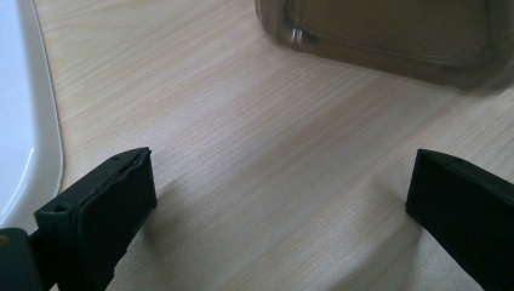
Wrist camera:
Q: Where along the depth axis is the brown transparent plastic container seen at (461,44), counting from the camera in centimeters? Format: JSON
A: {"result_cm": 13.2}
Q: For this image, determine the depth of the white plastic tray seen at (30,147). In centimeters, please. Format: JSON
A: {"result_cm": 9.8}
